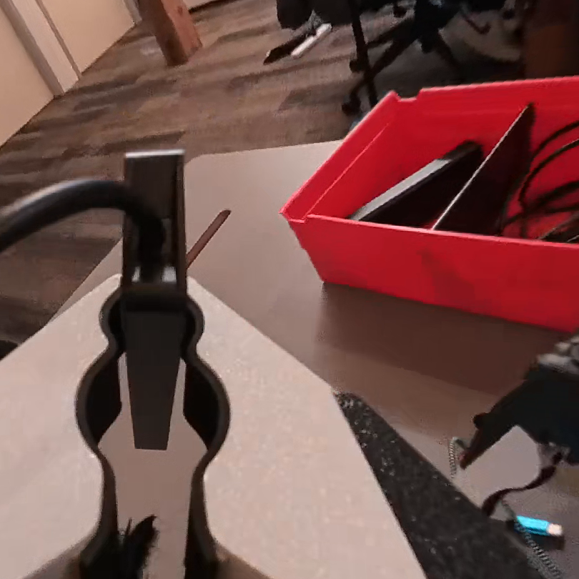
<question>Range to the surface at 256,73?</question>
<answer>10.6 feet</answer>
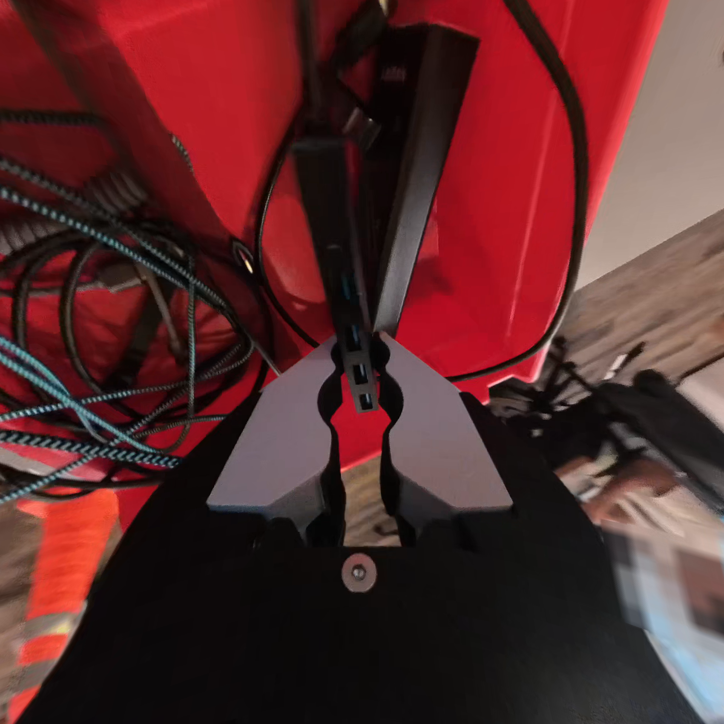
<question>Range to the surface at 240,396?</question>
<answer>0.7 feet</answer>
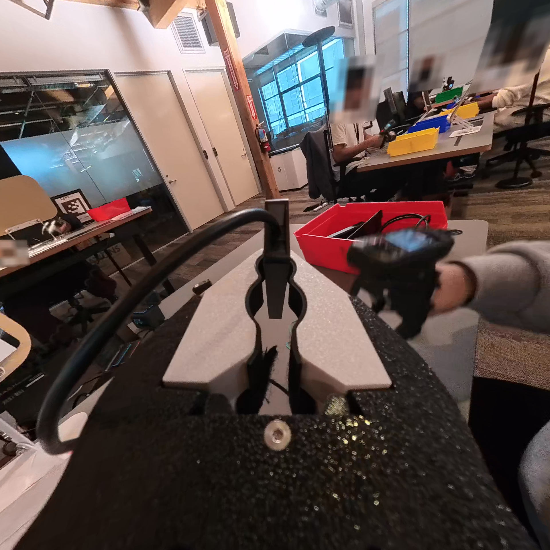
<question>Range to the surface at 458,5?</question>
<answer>14.9 feet</answer>
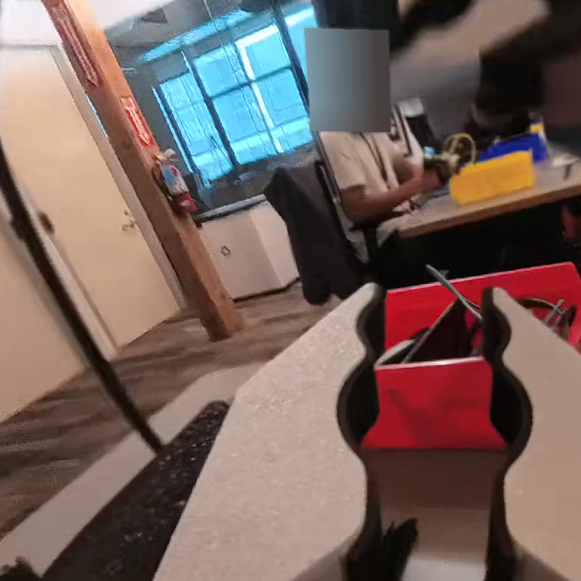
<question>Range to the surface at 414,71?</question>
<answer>0.8 feet</answer>
